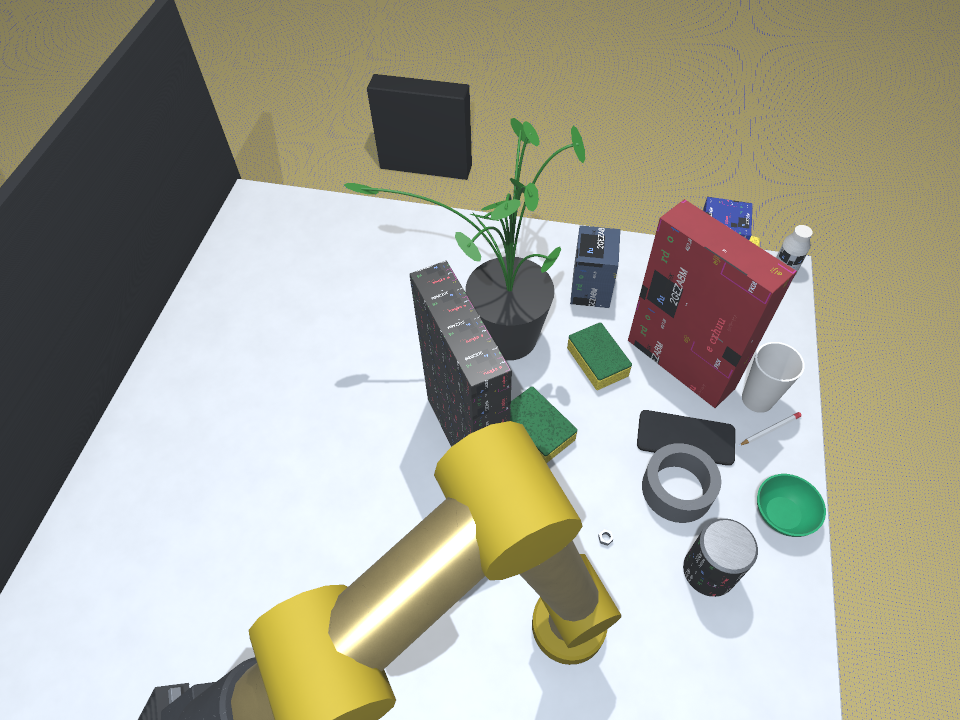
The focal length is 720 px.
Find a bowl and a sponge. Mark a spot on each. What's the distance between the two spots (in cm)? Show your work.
Bowl: pixel (791, 505), depth ≈ 107.7 cm
Sponge: pixel (542, 423), depth ≈ 112.7 cm
Gap across the image ≈ 38.5 cm
Depth gap = 112.7 - 107.7 = 5.0 cm
Straight-line distance = √(gap across the image² + depth gap²) = √(38.5² + 5.0²) = 38.8 cm
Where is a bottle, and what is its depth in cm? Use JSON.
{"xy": [795, 247], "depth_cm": 127.2}
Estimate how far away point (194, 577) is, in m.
1.035
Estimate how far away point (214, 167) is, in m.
1.407
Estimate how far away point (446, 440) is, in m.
1.152
